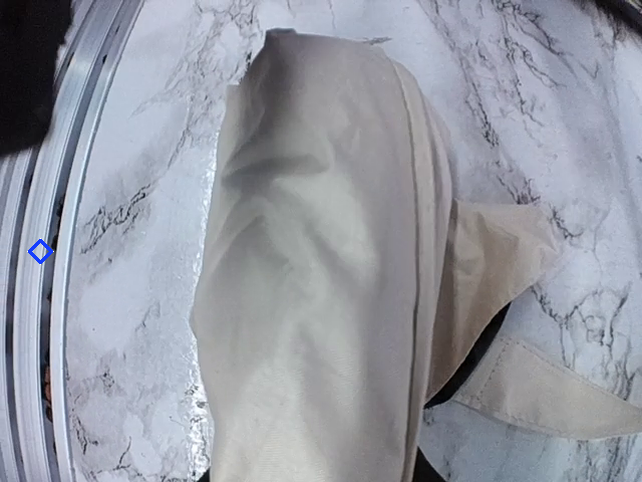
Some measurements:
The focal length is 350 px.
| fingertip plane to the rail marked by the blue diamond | 0.052 metres |
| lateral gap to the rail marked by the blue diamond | left: 0.129 metres |
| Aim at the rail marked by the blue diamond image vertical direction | up |
